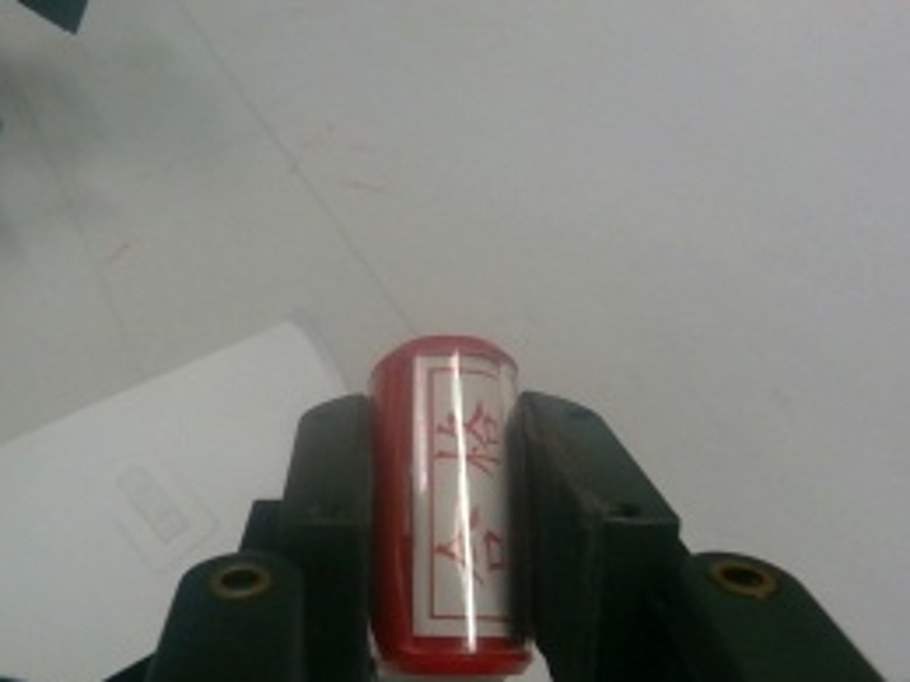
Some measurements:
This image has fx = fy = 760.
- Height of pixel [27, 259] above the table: 0 millimeters
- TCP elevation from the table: 109 millimeters
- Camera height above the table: 207 millimeters
